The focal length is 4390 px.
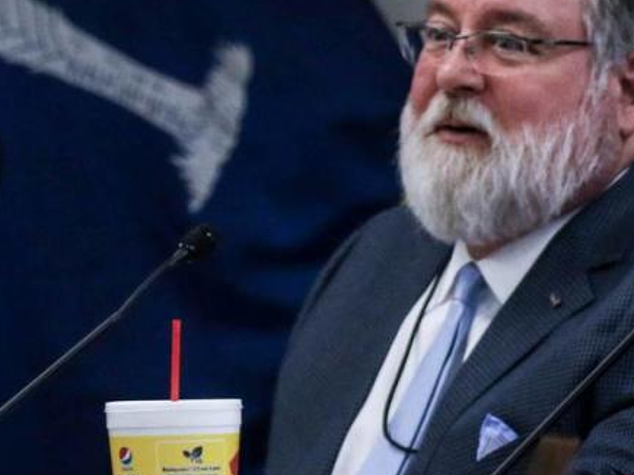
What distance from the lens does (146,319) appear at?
6.91m

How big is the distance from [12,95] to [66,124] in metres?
0.10

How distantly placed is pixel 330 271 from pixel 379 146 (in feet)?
2.42

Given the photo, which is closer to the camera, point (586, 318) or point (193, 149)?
point (586, 318)

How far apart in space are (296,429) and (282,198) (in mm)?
1294

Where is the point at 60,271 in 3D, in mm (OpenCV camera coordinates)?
(-404, 54, 6905)

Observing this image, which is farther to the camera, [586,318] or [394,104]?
[394,104]

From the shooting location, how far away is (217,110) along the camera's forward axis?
695cm

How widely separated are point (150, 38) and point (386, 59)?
38 centimetres

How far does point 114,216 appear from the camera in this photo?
6.94 metres

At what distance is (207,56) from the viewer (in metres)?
6.93

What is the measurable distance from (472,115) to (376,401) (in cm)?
40

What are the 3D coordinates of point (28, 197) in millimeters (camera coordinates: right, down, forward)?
(-456, -63, 6931)

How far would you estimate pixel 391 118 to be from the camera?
6845mm

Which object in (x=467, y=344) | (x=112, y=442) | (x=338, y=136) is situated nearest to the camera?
(x=112, y=442)

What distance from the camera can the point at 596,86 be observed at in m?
5.52

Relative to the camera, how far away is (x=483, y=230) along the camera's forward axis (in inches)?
212

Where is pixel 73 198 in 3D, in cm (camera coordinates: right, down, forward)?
(-38, -6, 693)

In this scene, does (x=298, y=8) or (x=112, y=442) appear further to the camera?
(x=298, y=8)

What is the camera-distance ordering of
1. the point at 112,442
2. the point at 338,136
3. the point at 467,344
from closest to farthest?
the point at 112,442, the point at 467,344, the point at 338,136

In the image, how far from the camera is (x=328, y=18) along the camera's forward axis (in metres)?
6.92

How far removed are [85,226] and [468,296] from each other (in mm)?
1580

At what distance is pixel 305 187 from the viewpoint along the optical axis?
22.6 feet
